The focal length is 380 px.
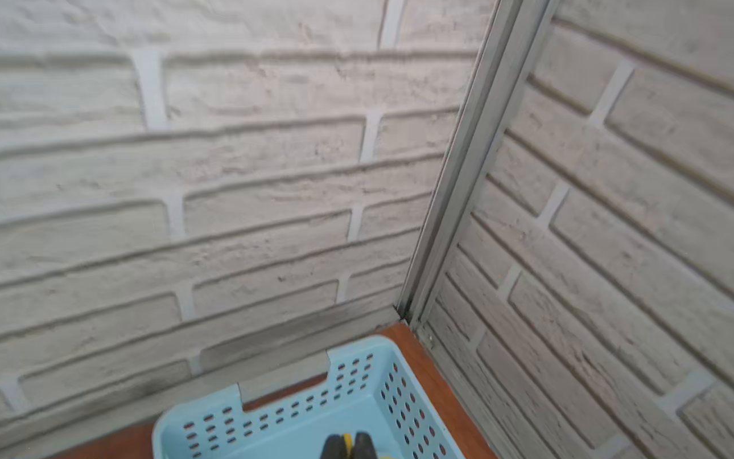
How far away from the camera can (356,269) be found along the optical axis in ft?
1.418

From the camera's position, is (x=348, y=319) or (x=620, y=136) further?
(x=348, y=319)

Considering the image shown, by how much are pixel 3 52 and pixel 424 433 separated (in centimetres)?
36.8

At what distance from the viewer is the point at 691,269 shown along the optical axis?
0.269 meters

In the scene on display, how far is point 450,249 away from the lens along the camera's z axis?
1.530 ft

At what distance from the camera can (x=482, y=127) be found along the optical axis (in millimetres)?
368

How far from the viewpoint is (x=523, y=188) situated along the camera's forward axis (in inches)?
14.64

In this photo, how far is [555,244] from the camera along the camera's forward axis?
0.353 meters

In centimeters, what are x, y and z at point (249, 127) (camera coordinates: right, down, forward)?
(-8.3, -6.7, 26.8)

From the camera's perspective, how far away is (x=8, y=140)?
202 millimetres

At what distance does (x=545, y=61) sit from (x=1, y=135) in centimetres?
37.9

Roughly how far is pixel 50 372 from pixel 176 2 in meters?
0.289

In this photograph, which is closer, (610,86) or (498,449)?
(610,86)

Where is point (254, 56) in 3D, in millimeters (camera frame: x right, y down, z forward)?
(-72, -102, 242)

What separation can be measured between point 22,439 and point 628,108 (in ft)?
1.828

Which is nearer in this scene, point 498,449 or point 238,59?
point 238,59

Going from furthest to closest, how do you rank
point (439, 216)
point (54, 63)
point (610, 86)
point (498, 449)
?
point (498, 449) → point (439, 216) → point (610, 86) → point (54, 63)

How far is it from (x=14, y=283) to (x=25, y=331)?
4.5cm

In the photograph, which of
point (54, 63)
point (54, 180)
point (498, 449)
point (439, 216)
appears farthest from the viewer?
point (498, 449)

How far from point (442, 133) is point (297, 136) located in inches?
5.86

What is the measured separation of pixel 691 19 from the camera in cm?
24.8

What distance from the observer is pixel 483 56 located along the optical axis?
1.117 feet

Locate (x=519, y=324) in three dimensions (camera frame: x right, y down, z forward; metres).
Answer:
(0.159, 0.094, 0.407)
